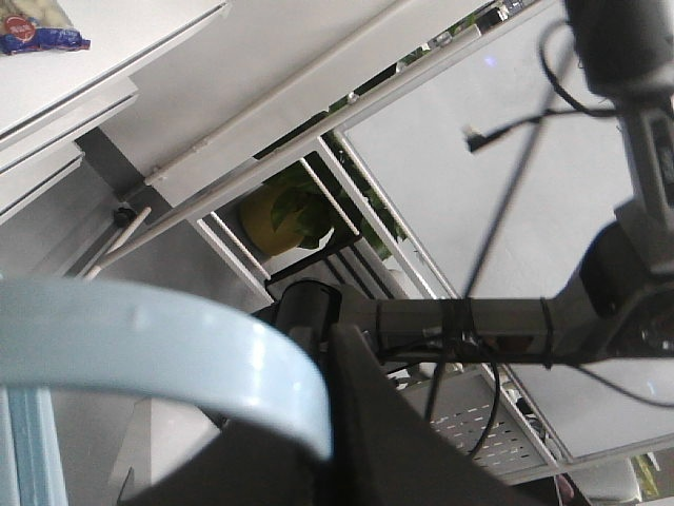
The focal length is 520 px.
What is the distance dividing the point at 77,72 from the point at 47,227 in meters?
0.853

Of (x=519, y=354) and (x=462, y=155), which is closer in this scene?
(x=519, y=354)

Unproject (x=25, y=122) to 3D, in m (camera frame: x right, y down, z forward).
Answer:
(-0.304, -0.107, 0.520)

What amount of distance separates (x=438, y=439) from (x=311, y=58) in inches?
50.84

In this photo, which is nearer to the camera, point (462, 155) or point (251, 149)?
point (462, 155)

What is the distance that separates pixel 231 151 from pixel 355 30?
483 mm

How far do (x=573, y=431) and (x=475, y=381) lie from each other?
0.274m

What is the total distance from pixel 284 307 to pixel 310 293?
0.092ft

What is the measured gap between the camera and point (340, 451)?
7.4 cm

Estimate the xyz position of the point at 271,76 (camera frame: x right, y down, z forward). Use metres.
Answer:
(-0.149, -0.391, 1.326)

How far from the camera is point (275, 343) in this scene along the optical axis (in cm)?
8.3

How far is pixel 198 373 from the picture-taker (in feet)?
0.222

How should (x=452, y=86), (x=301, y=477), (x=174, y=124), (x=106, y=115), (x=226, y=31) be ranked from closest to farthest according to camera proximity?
(x=301, y=477)
(x=452, y=86)
(x=106, y=115)
(x=226, y=31)
(x=174, y=124)

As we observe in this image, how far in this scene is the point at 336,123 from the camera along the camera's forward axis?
3.387 feet

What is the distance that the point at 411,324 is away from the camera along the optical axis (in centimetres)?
44.7

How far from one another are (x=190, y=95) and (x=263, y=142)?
22.9 cm

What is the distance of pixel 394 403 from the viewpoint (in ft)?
0.274

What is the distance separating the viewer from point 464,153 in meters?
1.028

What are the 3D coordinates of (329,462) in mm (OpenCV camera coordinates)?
(0, 32, 71)

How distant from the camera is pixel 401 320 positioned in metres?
0.451

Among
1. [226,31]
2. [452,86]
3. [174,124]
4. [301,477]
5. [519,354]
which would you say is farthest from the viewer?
[174,124]

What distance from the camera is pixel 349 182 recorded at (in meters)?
1.090

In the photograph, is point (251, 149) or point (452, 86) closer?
point (452, 86)
